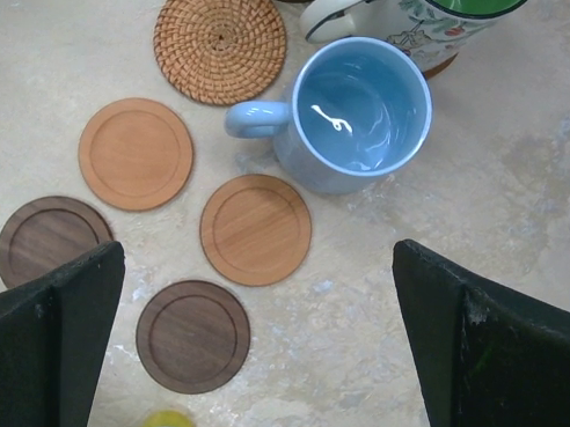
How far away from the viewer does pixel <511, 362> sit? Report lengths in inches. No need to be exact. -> That's 3 inches.
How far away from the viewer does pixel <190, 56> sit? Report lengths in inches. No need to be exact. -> That's 14 inches.
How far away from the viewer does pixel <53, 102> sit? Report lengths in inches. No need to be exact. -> That's 14 inches.
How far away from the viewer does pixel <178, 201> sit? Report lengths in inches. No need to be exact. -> That's 14 inches.
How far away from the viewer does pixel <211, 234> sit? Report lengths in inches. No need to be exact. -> That's 14 inches.
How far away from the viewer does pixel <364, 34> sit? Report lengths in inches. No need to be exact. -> That's 13 inches.
